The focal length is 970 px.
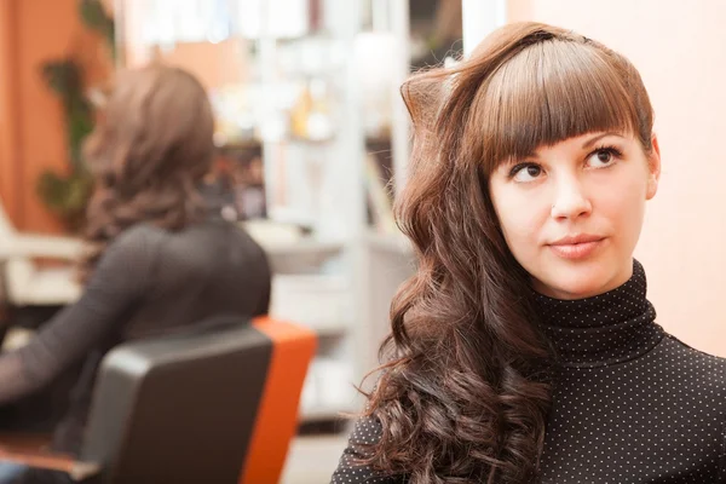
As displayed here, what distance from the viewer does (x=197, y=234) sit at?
2.64 m

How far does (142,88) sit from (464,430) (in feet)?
5.87

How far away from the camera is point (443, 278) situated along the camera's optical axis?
3.96ft

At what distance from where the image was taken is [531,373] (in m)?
1.14

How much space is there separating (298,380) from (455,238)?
1.42 m

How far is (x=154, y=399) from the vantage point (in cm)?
212

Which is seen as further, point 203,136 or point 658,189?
point 203,136

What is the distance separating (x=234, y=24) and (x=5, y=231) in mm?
1576

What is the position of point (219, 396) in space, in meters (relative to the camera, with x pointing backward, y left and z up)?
(-2.28, 0.34, -0.36)

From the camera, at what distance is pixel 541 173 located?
1.05 metres

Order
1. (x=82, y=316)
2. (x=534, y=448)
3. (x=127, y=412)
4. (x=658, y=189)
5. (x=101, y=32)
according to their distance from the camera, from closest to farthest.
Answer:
1. (x=534, y=448)
2. (x=658, y=189)
3. (x=127, y=412)
4. (x=82, y=316)
5. (x=101, y=32)

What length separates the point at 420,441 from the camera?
1.14 metres

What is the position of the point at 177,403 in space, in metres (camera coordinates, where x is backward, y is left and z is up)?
(-2.18, 0.42, -0.36)

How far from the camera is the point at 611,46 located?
1.34 m

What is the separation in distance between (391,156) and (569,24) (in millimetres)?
2731

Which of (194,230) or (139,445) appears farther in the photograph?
(194,230)

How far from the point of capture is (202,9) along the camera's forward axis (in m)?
4.62

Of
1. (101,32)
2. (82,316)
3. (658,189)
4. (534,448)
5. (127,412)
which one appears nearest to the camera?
(534,448)

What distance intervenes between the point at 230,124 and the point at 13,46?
2988 millimetres

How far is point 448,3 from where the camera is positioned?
3.56m

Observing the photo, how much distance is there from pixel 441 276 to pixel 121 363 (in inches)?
43.3

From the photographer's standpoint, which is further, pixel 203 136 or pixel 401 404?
pixel 203 136

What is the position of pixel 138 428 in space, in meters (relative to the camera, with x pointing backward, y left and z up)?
(-2.11, 0.49, -0.41)
